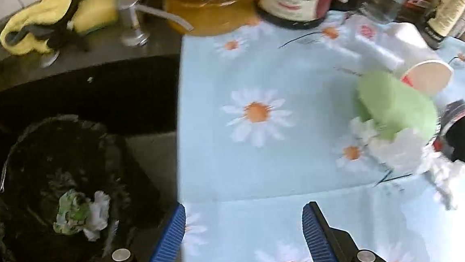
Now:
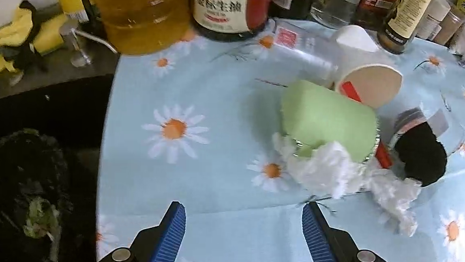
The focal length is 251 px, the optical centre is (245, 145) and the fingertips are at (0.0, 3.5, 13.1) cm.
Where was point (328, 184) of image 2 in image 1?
[414, 162]
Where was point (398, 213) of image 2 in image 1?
[449, 191]
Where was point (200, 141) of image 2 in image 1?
[285, 124]
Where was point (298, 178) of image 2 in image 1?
[381, 159]
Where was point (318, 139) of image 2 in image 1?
[401, 124]
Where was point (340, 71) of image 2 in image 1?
[406, 64]
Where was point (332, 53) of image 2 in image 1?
[398, 47]
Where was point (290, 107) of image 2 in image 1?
[373, 94]
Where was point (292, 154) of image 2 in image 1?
[372, 137]
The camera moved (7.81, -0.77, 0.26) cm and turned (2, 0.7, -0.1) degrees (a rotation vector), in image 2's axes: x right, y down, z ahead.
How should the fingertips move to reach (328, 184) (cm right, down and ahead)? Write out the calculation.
In image 1: (414, 162)
Lens distortion: too large to triangulate
Depth by eye ≈ 17.8 cm
Right of the camera ≈ 6.2 cm
Down from the camera ≈ 2.9 cm
From the fingertips = (right, down, depth) - fingertips = (6.2, 2.9, 17.8) - (0.0, 3.5, 13.1) = (6.2, -0.6, 4.7) cm
Between the fingers? no
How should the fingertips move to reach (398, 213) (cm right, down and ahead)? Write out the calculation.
In image 1: (449, 191)
Lens distortion: too large to triangulate
Depth by eye ≈ 21.0 cm
Right of the camera ≈ 15.2 cm
Down from the camera ≈ 6.9 cm
From the fingertips = (right, down, depth) - fingertips = (15.2, 6.9, 21.0) - (0.0, 3.5, 13.1) = (15.2, 3.4, 7.9) cm
Between the fingers? no
